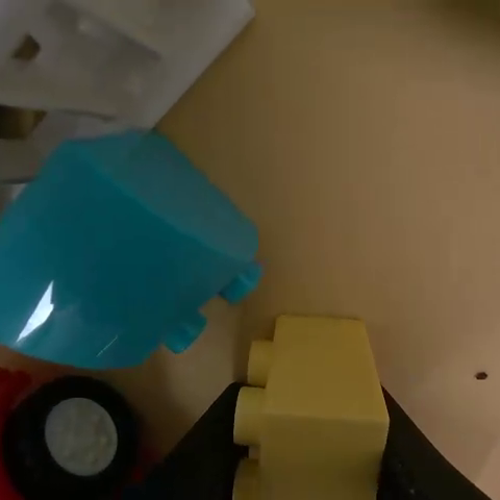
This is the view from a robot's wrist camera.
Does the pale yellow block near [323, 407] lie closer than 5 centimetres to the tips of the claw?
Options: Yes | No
Yes
